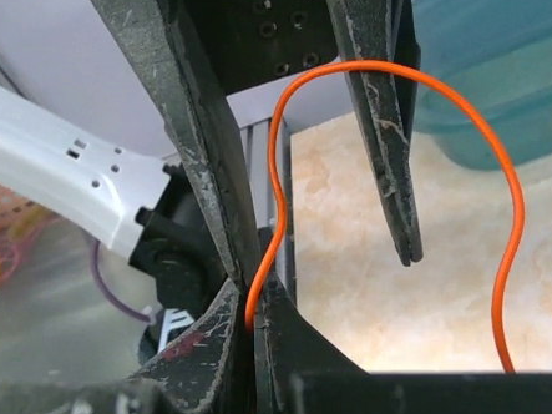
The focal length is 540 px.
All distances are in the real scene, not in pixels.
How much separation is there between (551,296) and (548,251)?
0.041 meters

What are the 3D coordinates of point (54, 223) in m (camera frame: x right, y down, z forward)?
(-0.305, 0.023, 0.737)

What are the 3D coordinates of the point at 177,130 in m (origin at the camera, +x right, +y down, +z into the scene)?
(-0.022, -0.017, 0.120)

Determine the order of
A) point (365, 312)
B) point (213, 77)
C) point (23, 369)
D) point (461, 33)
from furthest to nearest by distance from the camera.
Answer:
point (461, 33), point (23, 369), point (365, 312), point (213, 77)

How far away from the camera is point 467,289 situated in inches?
16.14

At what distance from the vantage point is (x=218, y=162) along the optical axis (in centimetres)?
12.5

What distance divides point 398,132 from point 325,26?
6.2 centimetres

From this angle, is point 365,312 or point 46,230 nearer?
point 365,312

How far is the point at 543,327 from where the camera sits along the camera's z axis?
36.4 centimetres

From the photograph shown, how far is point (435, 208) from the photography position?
18.96 inches

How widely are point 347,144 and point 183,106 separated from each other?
1.632ft

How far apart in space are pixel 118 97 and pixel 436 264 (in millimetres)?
458

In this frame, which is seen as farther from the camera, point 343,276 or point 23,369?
point 23,369

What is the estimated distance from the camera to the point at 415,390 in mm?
33

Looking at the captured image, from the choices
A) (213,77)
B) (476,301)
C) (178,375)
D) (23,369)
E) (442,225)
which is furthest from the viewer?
(23,369)

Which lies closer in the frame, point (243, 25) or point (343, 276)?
point (243, 25)

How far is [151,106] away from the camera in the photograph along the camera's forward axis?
0.700 metres

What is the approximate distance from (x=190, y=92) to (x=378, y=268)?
36.5 cm

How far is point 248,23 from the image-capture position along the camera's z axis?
0.157m

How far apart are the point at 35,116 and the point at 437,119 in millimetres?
303

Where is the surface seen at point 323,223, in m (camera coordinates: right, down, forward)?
(0.046, 0.016, 0.530)

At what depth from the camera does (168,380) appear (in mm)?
74

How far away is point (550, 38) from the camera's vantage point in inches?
22.90
